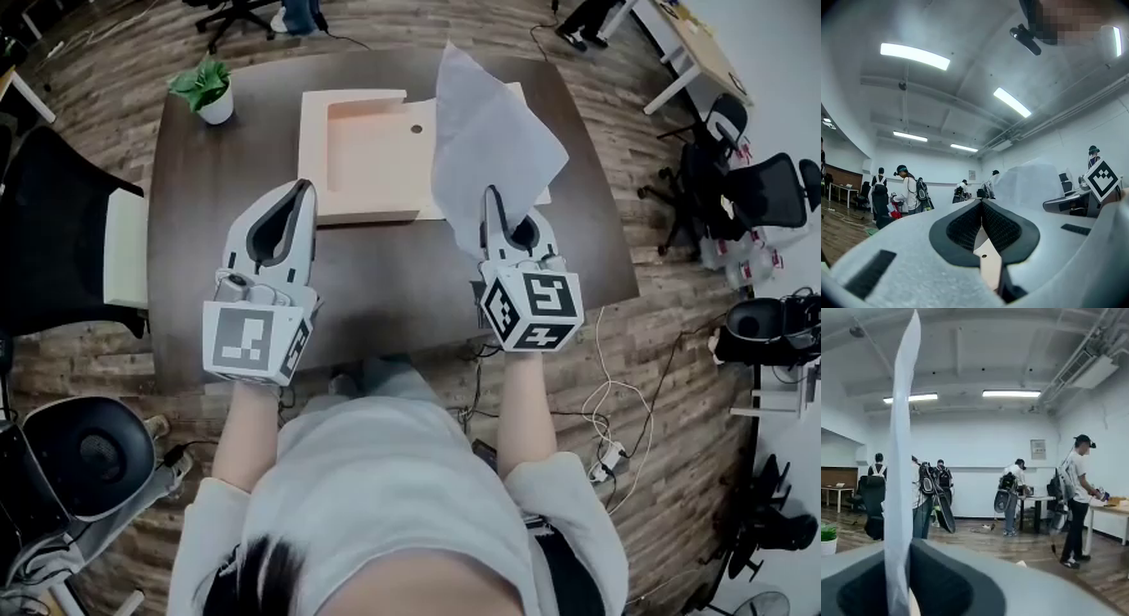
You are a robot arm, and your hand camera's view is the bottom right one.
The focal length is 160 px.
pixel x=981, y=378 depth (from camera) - 3.46 m.
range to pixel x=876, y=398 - 3.72 m.
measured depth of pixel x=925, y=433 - 4.50 m.
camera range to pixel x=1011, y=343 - 2.76 m.
